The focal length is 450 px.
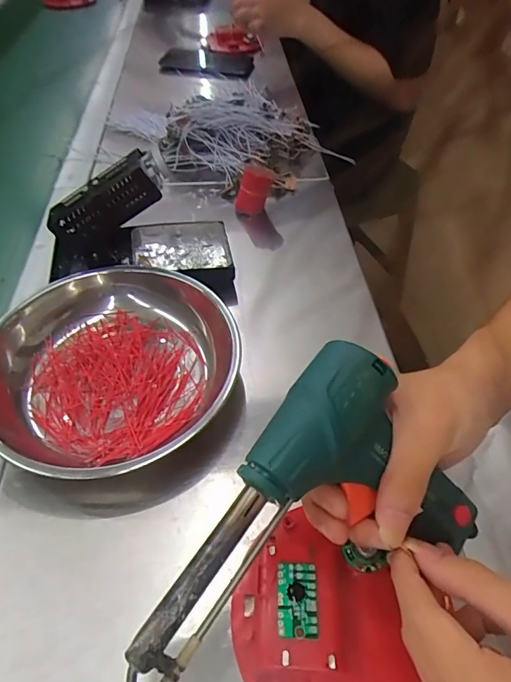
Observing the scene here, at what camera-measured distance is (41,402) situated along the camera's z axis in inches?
13.51

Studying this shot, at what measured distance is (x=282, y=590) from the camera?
0.807ft

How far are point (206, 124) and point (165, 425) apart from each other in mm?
393

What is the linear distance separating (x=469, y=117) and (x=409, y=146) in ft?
0.524

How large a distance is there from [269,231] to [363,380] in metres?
0.338

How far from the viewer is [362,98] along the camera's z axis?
0.942m

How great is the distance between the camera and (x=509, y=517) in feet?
1.131

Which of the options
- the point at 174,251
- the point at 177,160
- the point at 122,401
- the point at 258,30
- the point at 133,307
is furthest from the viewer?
the point at 258,30

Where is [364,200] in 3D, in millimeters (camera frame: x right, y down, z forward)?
(254, -326, 1040)

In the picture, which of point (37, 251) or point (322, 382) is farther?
point (37, 251)

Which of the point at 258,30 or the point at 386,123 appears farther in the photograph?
the point at 386,123

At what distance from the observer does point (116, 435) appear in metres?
0.325

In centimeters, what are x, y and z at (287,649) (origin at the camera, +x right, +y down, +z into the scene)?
(1.6, 15.8, 23.0)

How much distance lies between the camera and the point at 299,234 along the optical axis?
61.7 centimetres

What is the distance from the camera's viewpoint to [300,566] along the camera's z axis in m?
0.254

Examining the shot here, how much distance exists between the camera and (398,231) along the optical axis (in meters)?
1.120

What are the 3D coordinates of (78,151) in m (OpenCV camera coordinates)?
(-0.234, -0.251, 0.592)

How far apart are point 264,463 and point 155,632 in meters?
0.082

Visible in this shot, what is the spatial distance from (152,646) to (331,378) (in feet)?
0.455

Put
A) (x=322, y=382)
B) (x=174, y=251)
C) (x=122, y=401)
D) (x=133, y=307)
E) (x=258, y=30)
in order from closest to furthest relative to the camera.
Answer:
(x=322, y=382) → (x=122, y=401) → (x=133, y=307) → (x=174, y=251) → (x=258, y=30)

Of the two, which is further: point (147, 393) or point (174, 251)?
point (174, 251)

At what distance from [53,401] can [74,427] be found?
30mm

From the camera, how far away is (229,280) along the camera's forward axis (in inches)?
16.60
